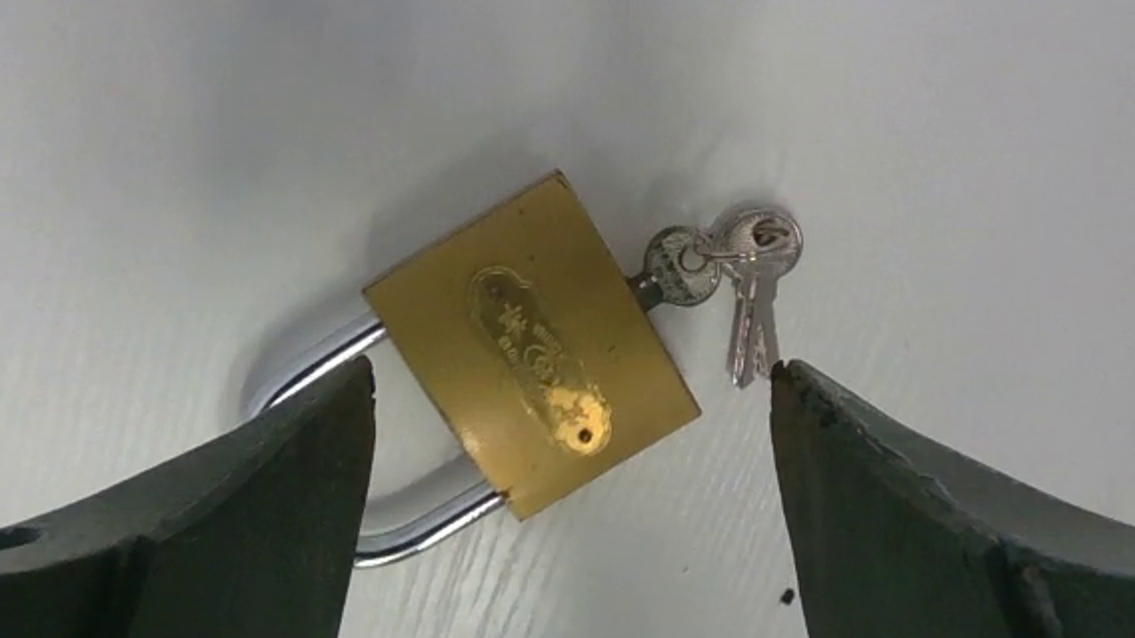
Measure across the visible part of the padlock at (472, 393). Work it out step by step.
Physical span ≈ 6.3 cm
Edge pixels: (397, 267), (541, 509)
Span in the image = √((541 − 397)² + (509 − 267)²) = 282 px
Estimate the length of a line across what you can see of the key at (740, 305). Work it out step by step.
Physical span ≈ 4.0 cm
Edge pixels: (728, 366), (762, 208)
Span in the image = √((762 − 728)² + (366 − 208)²) = 162 px
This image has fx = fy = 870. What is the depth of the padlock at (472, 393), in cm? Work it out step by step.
Distance = focal length × physical span ÷ span in the image = 870 × 6.3 ÷ 282 = 19.4 cm
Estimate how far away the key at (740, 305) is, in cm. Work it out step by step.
Distance = focal length × physical span ÷ span in the image = 870 × 4.0 ÷ 162 = 21.5 cm
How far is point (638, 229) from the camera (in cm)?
20.3
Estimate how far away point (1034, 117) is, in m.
0.21
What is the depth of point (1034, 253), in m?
0.22
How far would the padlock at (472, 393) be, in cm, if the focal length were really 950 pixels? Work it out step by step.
Distance = focal length × physical span ÷ span in the image = 950 × 6.3 ÷ 282 = 21.2 cm
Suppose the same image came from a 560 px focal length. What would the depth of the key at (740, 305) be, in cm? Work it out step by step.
Distance = focal length × physical span ÷ span in the image = 560 × 4.0 ÷ 162 = 13.8 cm
